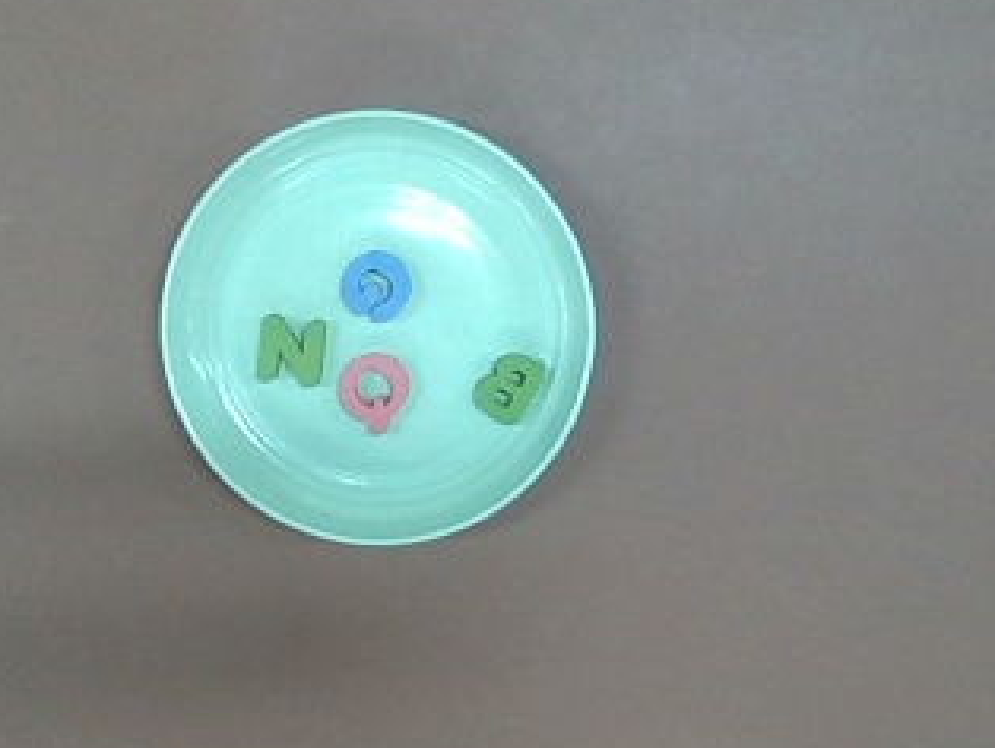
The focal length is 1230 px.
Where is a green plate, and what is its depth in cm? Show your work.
Location: (375, 499)
Endpoints: (160, 329), (594, 329)
Span in the image = 594 - 160 = 434 px
True span ≈ 19.9 cm
Distance from the camera = focal length * true span / span in the image = 1230 * 19.9 / 434 = 56.4 cm
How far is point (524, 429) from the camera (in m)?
0.577
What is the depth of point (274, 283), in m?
0.578
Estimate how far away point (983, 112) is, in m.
0.560
